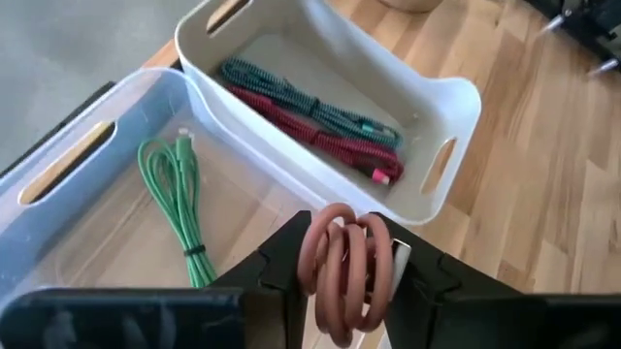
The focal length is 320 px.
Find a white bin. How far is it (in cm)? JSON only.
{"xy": [289, 35], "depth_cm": 29.5}
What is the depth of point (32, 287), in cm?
18.5
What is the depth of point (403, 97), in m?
0.281
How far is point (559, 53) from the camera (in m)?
0.452
